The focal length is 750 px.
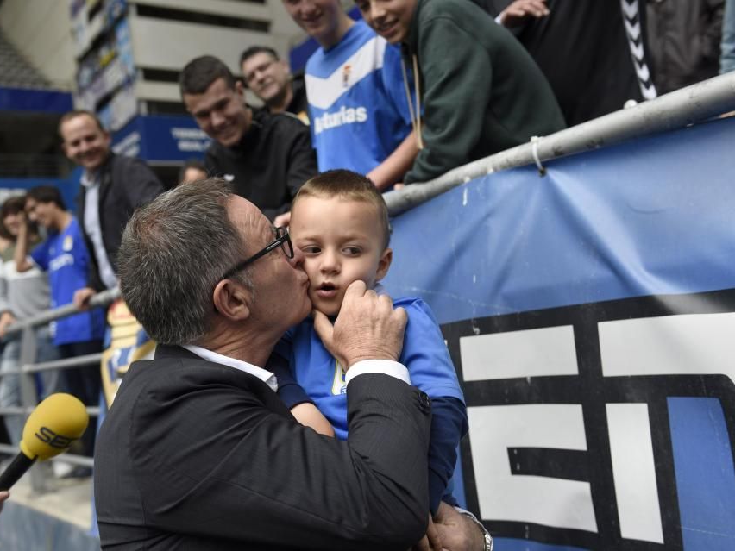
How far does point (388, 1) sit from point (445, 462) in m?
1.72

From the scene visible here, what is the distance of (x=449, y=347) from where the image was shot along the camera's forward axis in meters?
2.12

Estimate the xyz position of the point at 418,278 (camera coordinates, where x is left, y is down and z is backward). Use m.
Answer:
(-0.16, 0.01, -2.29)

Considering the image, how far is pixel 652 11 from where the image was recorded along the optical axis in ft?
9.30

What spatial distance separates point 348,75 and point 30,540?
3.61 m

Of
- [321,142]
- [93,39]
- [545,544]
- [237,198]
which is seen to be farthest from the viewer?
[93,39]

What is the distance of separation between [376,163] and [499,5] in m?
0.88

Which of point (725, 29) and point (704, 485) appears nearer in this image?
point (704, 485)

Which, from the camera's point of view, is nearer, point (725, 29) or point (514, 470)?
point (514, 470)

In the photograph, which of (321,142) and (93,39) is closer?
(321,142)

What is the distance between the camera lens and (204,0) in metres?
21.3

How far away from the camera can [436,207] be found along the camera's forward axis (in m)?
2.25

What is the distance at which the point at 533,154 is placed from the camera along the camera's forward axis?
190 cm

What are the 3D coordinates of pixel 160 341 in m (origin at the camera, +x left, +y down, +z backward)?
(0.39, 0.12, -1.41)

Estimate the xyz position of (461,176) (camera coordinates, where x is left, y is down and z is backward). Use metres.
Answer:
(-0.27, -0.29, -2.16)

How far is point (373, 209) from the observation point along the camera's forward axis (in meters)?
1.61

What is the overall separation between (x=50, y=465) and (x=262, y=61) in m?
3.31

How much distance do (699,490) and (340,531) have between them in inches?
31.1

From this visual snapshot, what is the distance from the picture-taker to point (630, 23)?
2907 millimetres

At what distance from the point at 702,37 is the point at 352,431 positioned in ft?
7.28

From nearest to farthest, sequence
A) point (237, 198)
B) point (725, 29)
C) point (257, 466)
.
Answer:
point (257, 466), point (237, 198), point (725, 29)

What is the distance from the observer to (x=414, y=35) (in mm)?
2536

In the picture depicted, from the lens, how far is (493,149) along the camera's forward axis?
97.1 inches
